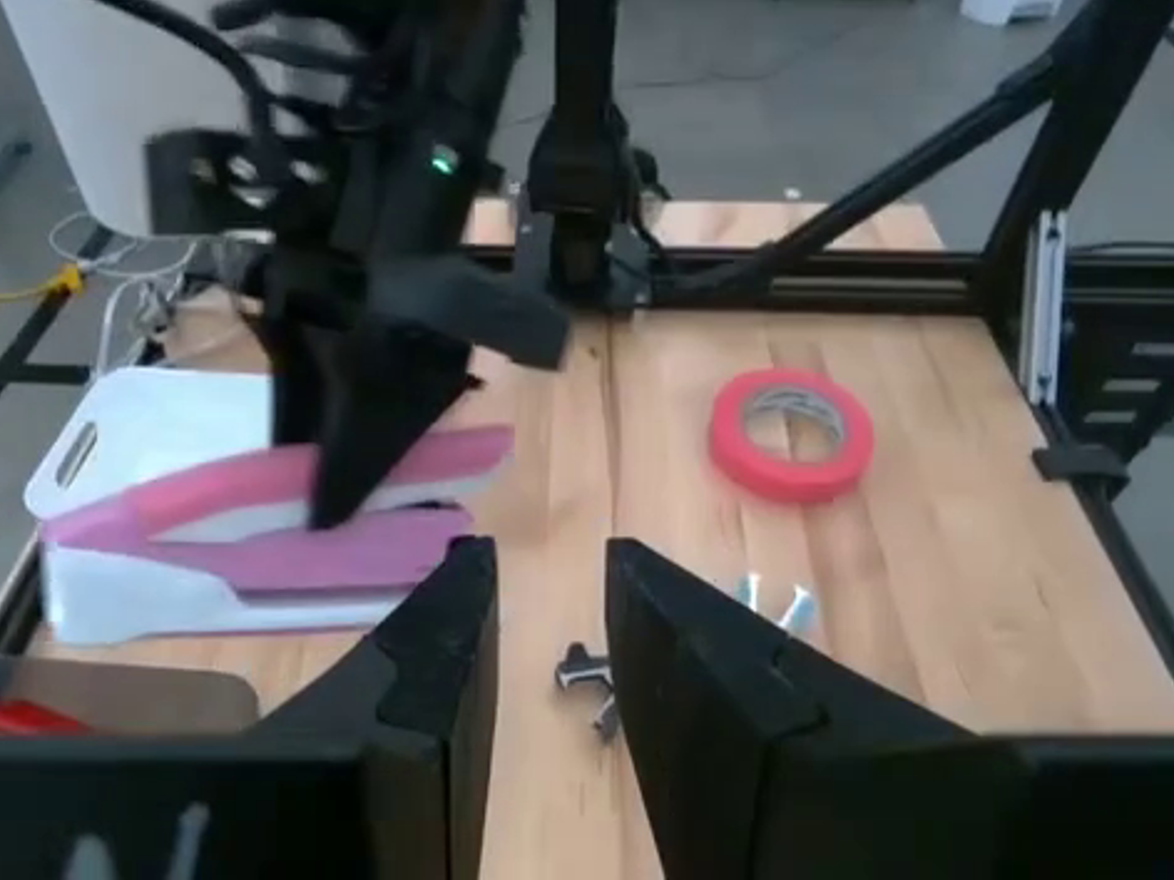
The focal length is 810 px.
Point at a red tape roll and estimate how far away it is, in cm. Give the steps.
Location: (804, 483)
Opposite edges: (710, 436), (871, 436)
Size in pixels = 871 - 710 = 161 px
True size ≈ 11.8 cm
Depth = focal length × true size / size in pixels = 810 × 11.8 / 161 = 59.4 cm
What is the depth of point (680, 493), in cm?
59.7
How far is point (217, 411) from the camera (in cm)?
60.2
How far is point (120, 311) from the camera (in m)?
0.705
